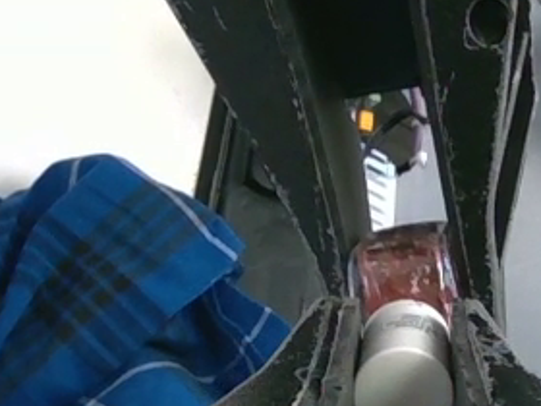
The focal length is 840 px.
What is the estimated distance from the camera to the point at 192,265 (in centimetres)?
39.3

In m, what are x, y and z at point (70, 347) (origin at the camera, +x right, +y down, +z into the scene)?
(-0.082, 0.061, 0.372)

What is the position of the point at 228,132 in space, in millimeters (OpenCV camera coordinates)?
(-23, -44, 535)

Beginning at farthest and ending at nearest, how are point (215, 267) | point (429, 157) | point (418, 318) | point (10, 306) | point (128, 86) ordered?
point (429, 157), point (128, 86), point (215, 267), point (10, 306), point (418, 318)

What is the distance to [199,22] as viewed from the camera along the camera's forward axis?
0.519ft

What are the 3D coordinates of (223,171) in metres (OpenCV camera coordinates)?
(-0.026, -0.019, 0.520)

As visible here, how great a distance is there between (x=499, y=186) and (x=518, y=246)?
1.594 feet

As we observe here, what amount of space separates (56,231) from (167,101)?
0.488ft

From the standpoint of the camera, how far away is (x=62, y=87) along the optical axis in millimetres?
485

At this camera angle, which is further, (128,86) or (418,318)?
(128,86)

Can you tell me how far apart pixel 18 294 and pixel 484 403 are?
307 millimetres

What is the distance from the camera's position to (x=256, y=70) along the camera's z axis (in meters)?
0.162

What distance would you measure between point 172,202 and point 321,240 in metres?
0.238

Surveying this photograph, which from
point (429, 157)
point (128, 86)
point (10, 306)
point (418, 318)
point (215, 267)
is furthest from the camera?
point (429, 157)

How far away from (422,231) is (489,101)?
0.030m

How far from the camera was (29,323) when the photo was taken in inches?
14.75

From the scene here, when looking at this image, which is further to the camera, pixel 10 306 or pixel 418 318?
pixel 10 306

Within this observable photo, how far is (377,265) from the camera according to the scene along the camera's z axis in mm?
163

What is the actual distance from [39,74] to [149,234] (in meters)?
0.137

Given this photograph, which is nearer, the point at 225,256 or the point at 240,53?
the point at 240,53

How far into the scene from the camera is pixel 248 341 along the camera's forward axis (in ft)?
1.303

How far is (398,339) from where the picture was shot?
0.134 metres

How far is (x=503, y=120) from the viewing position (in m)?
0.159
